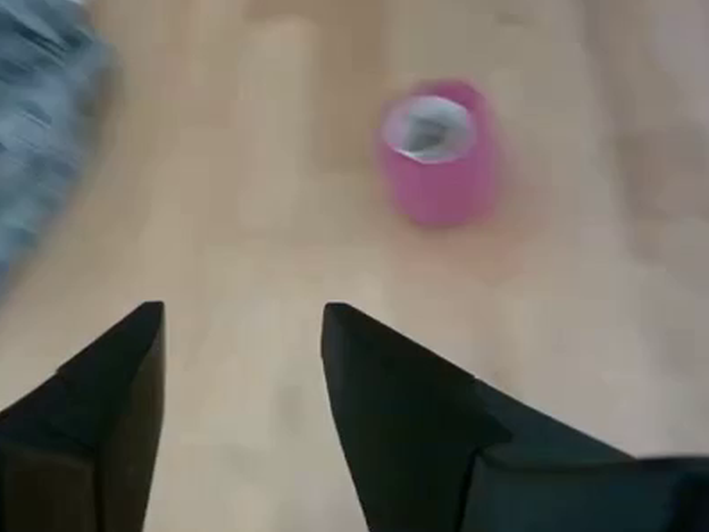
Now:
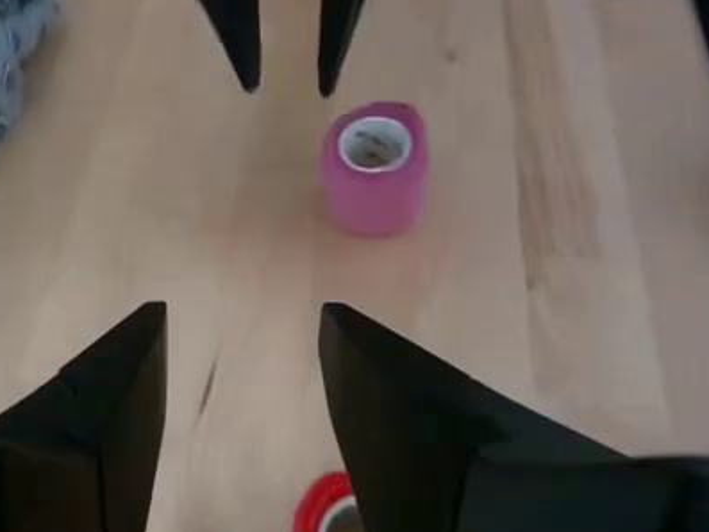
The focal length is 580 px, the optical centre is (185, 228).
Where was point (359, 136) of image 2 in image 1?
[419, 123]
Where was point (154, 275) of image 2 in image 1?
[226, 294]
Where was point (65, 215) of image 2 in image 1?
[136, 245]
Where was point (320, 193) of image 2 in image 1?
[386, 188]
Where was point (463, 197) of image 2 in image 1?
[545, 170]
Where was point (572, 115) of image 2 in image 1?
[666, 59]
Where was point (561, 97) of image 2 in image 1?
[651, 41]
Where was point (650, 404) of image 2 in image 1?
out of view
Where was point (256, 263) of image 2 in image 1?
[327, 269]
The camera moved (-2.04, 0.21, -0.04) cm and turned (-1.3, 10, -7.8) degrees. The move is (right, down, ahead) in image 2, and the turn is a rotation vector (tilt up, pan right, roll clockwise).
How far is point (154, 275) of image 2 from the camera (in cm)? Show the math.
Match in image 1: (226, 294)
Lens distortion: small
With the camera's turn undone = (226, 294) rotated by (1.3, -10, 7.8) degrees = (116, 279)
Parallax in x = 116 - 154 = -38 px
Pixels from centre = 116 - 185 = -69 px
Depth = (focal length × move right - pixels from centre × move ahead) / parallax = (580 × (-2.04) - (-69) × (-0.04)) / (-38) = (-1183.2 - 2.76) / (-38) = -1185.96 / (-38) = 31.2 cm
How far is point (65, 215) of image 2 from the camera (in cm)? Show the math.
Match in image 1: (136, 245)
Lens distortion: small
With the camera's turn undone = (136, 245) rotated by (1.3, -10, 7.8) degrees = (31, 218)
Parallax in x = 31 - 65 = -34 px
Pixels from centre = 31 - 185 = -154 px
Depth = (focal length × move right - pixels from centre × move ahead) / parallax = (580 × (-2.04) - (-154) × (-0.04)) / (-34) = (-1183.2 - 6.16) / (-34) = -1189.36 / (-34) = 35.0 cm
